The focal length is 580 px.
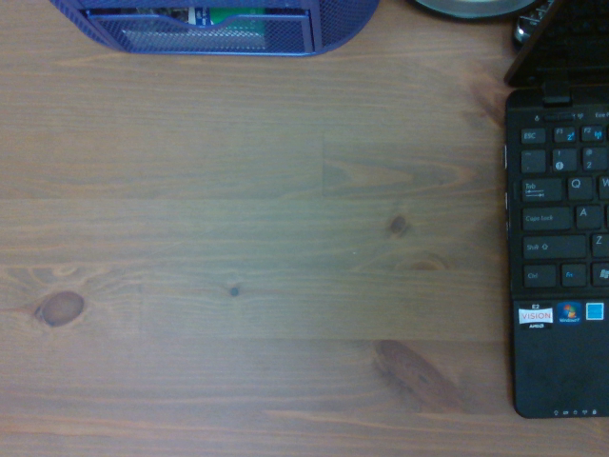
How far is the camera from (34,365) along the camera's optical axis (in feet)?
1.271

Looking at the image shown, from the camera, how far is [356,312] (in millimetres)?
379

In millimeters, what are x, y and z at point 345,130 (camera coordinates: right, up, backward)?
(27, 61, -384)

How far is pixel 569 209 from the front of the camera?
0.351m

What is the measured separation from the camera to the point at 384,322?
37.8 centimetres

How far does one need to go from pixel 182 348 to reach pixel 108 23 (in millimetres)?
210

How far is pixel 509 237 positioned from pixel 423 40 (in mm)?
140

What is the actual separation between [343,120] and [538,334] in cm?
18.2

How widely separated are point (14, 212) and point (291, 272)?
0.190 m

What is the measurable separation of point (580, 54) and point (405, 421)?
24.3cm

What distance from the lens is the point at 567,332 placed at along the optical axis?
0.353m

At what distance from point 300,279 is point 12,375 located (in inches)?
7.95

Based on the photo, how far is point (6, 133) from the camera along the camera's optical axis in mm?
393

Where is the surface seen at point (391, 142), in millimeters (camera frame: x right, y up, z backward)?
(57, 54, -382)

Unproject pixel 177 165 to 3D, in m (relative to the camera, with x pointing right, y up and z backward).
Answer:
(-0.086, 0.039, -0.387)

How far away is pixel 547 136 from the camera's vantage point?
14.04 inches

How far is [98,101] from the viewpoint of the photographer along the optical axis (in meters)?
0.390

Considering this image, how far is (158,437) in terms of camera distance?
0.382 metres
